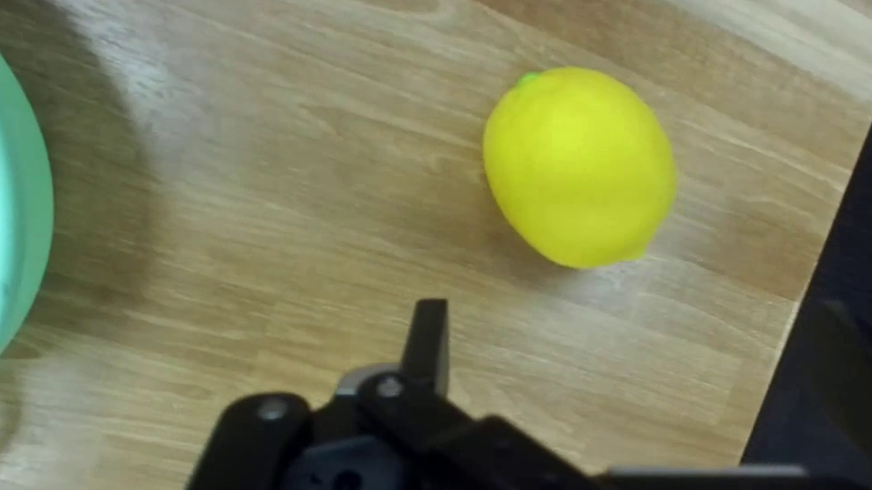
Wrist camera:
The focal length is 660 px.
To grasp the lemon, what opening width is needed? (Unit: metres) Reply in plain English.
The real width of the lemon is roughly 0.051 m.

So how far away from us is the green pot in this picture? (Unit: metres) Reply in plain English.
The green pot sits 0.150 m from the camera.

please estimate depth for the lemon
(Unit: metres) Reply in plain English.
The lemon sits 0.169 m from the camera.

